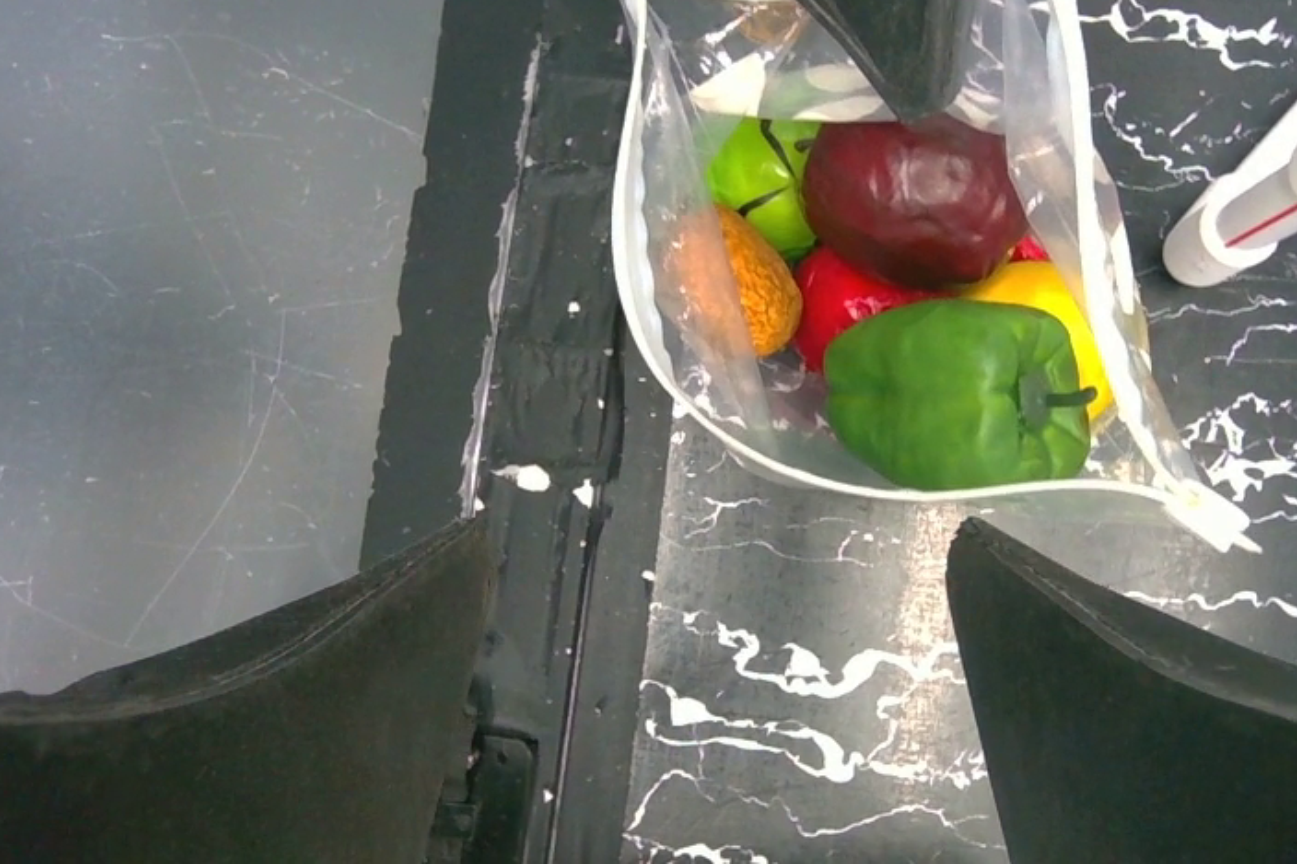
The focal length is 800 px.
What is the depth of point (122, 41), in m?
0.452
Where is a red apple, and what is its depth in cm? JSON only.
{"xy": [907, 186], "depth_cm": 26.5}
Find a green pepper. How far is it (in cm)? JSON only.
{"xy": [951, 374], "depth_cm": 24.9}
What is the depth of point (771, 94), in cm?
24.6
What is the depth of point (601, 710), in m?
0.401
